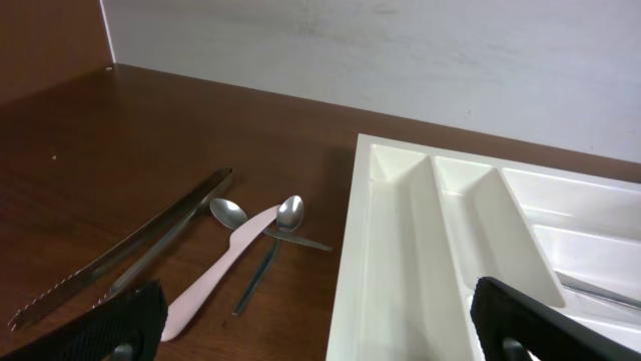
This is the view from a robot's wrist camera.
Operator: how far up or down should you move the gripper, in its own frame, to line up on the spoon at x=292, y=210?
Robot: It's 3.9 in down in the gripper's frame.
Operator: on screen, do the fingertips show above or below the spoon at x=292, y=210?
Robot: In the image, the fingertips are below the spoon at x=292, y=210.
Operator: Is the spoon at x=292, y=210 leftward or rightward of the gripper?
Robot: Pretty sure it's left.
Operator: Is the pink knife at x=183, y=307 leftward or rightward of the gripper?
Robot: Pretty sure it's left.
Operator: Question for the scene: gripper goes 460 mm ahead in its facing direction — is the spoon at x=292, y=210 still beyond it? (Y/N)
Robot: N
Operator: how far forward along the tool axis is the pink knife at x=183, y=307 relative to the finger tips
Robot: 4.4 in from the fingertips.
